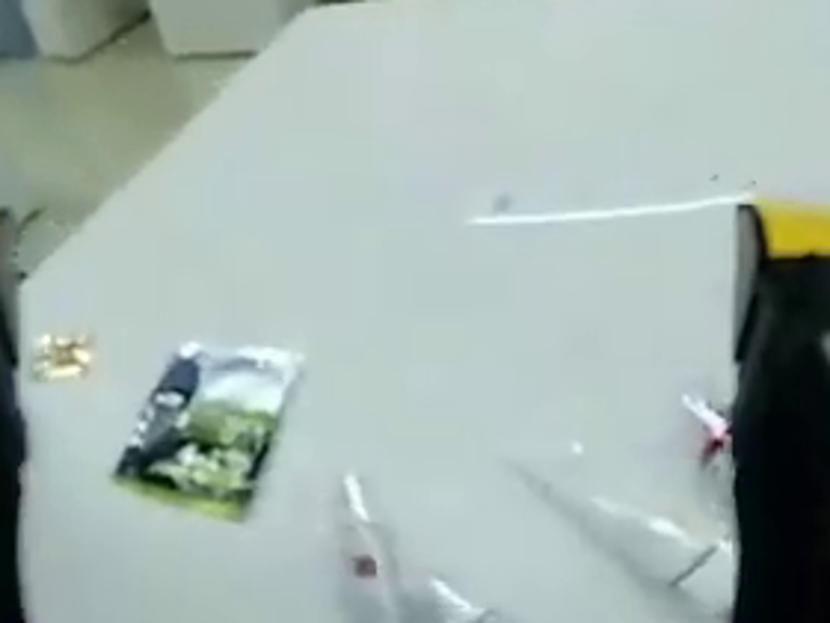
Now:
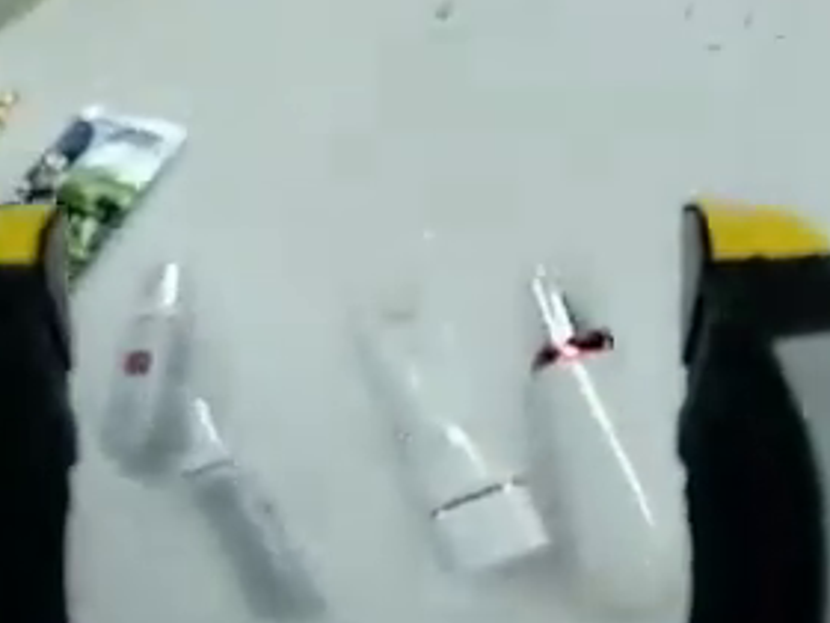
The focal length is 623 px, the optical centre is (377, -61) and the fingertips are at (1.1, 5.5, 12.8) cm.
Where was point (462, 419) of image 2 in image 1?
[663, 512]
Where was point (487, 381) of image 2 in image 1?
[666, 483]
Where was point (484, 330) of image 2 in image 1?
[646, 451]
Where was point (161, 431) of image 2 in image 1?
[407, 615]
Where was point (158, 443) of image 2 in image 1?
out of view
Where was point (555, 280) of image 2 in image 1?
[699, 393]
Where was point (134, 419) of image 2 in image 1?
[381, 612]
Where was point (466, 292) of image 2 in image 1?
[619, 427]
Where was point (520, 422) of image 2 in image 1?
[706, 501]
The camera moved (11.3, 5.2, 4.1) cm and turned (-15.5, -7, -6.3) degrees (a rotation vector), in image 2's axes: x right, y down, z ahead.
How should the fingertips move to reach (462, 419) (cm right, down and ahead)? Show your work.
Same point in image 1: (663, 512)
Lens distortion: too large to triangulate
Depth by eye ≈ 23.5 cm
Right of the camera ≈ 4.1 cm
Down from the camera ≈ 23.4 cm
Offset = (right, down, depth) - fingertips = (4.1, 23.4, 23.5) - (1.1, 5.5, 12.8) = (3.0, 17.9, 10.7) cm
If I closed now, would that point be between the fingertips? no
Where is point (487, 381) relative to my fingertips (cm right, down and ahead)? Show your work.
Same point in image 1: (666, 483)
Lens distortion: too large to triangulate
Depth by eye ≈ 25.3 cm
Right of the camera ≈ 5.5 cm
Down from the camera ≈ 22.3 cm
Offset = (right, down, depth) - fingertips = (5.5, 22.3, 25.3) - (1.1, 5.5, 12.8) = (4.4, 16.8, 12.5) cm
If I closed now, would that point be between the fingertips? no
